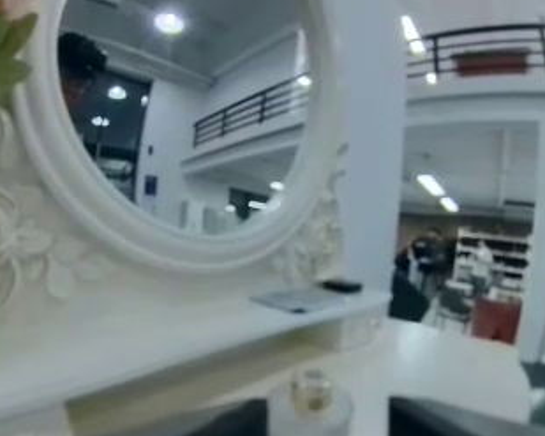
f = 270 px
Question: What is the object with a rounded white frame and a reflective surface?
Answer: It is a mirror.

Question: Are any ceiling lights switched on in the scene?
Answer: Yes, several ceiling lights are switched on.

Question: The point located at (x=309, y=431): more than 2.3 inches from the lens or not? Write 1 for yes and 0 for no.
Answer: 1

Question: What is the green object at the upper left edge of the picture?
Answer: It appears to be part of a plant with green leaves.

